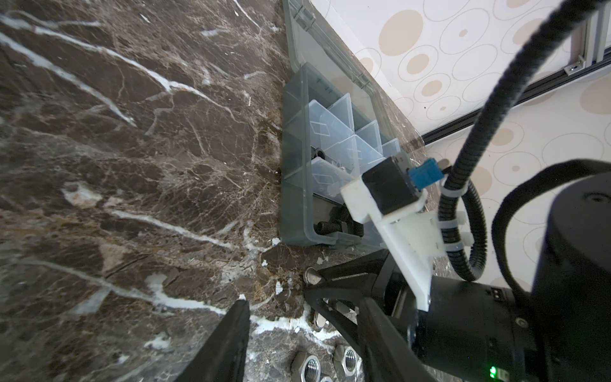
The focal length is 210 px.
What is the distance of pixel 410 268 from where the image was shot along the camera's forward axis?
13.6 centimetres

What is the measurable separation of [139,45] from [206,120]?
0.07 metres

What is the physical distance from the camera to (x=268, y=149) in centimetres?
23.8

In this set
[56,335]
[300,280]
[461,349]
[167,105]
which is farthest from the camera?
[300,280]

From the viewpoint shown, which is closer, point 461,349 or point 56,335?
point 56,335

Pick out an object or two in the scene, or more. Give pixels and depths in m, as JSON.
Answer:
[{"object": "nut", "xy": [310, 276], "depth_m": 0.223}]

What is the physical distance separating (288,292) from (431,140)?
34.08 inches

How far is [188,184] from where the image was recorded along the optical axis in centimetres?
16.7

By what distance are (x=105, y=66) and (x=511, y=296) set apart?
0.31 m

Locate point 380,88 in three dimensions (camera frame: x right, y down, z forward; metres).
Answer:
(0.226, -0.277, 0.623)

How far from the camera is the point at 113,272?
12.4 cm

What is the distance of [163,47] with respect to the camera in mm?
186

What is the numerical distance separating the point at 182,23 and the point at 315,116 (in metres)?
0.15

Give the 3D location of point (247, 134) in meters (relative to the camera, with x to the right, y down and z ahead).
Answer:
(-0.058, -0.055, 0.223)

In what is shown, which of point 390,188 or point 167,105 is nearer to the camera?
point 390,188

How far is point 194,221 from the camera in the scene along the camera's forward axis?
163mm

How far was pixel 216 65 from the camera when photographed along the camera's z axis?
22.1cm

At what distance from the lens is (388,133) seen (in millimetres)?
486
